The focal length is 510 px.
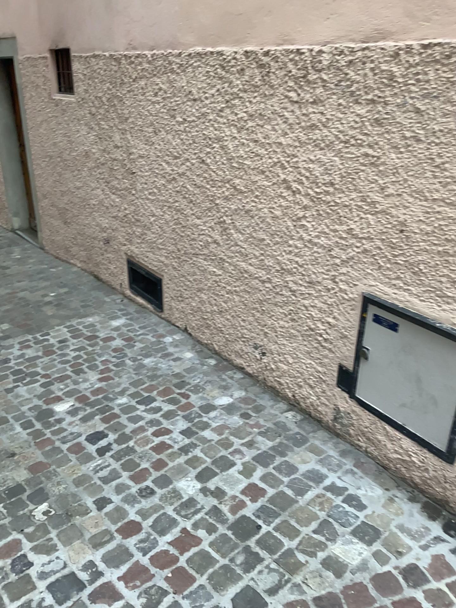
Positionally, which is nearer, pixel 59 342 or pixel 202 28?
pixel 202 28

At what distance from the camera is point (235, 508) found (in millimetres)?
2039

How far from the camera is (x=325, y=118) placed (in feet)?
7.00

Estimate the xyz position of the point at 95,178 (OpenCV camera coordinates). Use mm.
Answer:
(-1078, -973, 4133)

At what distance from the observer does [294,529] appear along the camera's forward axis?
193 cm

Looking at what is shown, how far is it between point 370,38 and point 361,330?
116cm

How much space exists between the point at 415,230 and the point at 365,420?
3.02 feet

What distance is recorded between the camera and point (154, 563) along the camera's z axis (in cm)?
179

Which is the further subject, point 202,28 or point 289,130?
point 202,28

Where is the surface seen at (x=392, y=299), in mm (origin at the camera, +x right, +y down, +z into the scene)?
(669, 8, 2057)

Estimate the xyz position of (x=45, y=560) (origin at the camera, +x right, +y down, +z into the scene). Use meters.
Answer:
(-0.65, 0.94, 1.80)

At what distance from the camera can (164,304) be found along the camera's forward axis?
3.71 meters

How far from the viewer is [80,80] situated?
386cm

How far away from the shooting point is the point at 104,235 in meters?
4.27

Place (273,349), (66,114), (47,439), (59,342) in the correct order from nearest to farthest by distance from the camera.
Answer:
(47,439) < (273,349) < (59,342) < (66,114)

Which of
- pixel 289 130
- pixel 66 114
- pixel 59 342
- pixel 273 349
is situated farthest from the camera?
pixel 66 114

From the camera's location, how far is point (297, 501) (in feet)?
6.83

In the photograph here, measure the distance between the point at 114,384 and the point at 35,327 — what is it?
47.3 inches

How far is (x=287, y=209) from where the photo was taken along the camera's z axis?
2.48 meters

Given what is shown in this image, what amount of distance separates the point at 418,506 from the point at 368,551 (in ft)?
1.14

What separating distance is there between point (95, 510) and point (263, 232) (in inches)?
60.6

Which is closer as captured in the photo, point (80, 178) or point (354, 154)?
point (354, 154)

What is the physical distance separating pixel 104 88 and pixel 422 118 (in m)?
2.64
